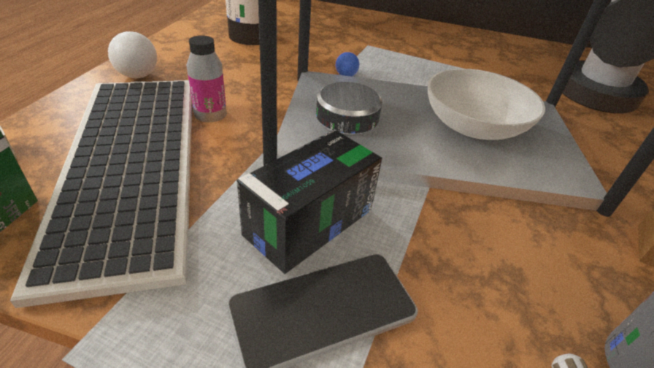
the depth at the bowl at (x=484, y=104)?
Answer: 0.590 metres.
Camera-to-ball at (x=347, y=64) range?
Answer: 0.651 metres.
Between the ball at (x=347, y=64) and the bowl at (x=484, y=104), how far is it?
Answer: 0.218 metres.
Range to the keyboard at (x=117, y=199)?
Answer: 0.405 metres.
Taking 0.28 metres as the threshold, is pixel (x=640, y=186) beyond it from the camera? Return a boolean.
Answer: True
